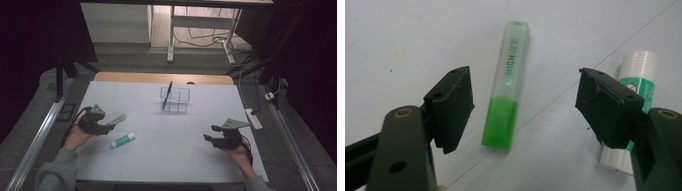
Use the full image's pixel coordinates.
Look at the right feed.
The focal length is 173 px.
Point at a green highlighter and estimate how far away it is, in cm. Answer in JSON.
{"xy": [505, 96], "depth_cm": 14.4}
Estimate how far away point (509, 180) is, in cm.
13.8
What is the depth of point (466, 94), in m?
0.10
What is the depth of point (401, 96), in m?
0.16
